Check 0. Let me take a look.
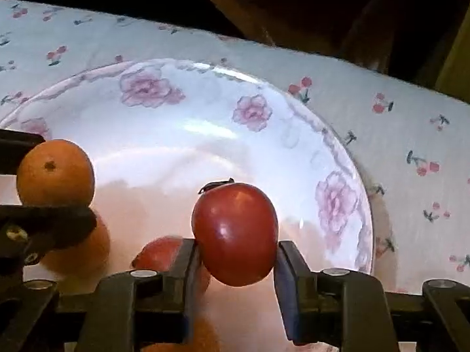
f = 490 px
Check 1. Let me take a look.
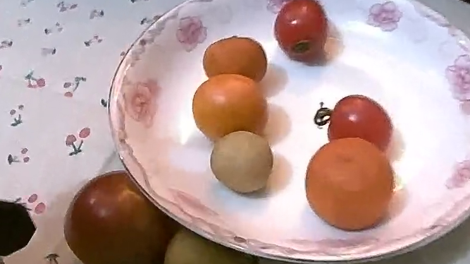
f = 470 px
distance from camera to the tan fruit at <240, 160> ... 187 mm
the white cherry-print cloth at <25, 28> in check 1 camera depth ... 311 mm
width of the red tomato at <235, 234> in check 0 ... 25 mm
